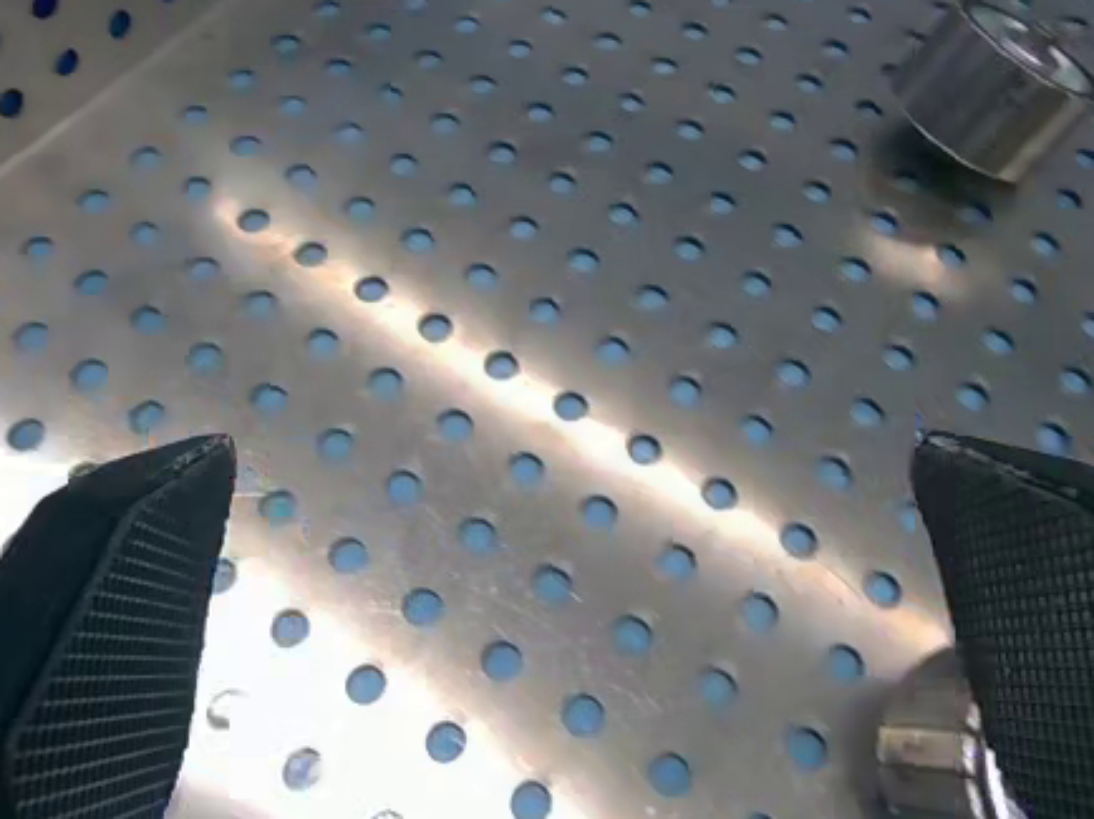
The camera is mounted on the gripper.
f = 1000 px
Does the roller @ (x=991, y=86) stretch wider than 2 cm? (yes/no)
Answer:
yes
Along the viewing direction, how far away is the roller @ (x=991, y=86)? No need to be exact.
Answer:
~21 cm
